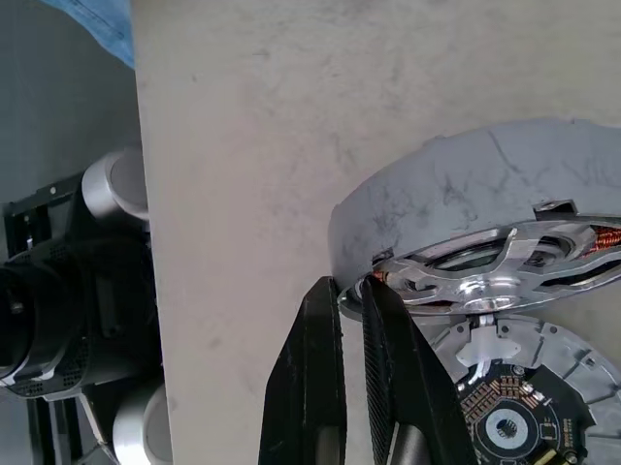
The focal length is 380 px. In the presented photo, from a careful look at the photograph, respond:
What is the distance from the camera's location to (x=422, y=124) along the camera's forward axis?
20.4cm

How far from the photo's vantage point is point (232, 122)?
241 mm

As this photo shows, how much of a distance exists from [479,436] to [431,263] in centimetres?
8.9

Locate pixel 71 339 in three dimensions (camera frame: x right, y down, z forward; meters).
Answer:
(-0.181, 0.083, 0.293)

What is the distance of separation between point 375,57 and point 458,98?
53 mm

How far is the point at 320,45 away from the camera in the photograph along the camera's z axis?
0.750ft

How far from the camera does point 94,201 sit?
315 mm

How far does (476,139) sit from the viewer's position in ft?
0.238

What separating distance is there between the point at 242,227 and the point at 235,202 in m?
0.016

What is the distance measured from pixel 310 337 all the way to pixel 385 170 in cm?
3.8

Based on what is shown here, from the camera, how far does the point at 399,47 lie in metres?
0.213

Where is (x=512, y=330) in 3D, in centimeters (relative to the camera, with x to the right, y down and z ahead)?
(7.7, 3.7, 14.2)

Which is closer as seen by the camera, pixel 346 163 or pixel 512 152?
pixel 512 152

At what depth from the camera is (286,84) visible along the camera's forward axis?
23.3 cm

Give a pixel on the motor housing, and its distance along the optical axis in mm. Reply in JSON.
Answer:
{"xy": [456, 199], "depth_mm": 70}

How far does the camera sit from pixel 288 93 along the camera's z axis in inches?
9.12

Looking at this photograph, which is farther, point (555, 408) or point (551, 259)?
point (555, 408)
